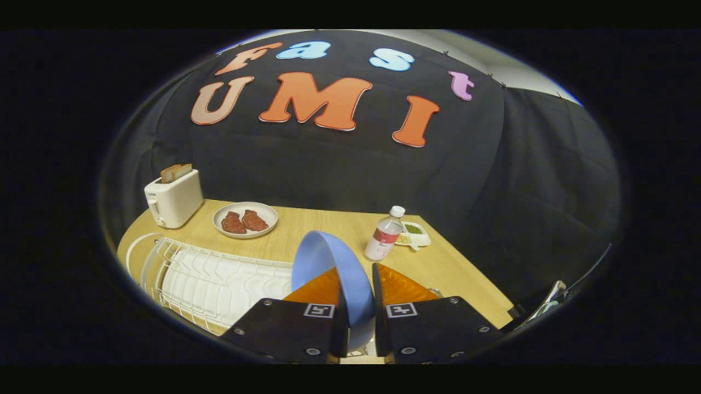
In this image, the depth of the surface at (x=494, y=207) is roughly 29 inches.
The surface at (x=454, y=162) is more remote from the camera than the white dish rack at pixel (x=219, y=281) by 17 inches.
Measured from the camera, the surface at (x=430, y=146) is 25 inches away.
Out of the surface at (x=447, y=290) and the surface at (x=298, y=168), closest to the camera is the surface at (x=447, y=290).
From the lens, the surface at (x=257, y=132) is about 20 inches away.
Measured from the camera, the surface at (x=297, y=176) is 24 inches away.
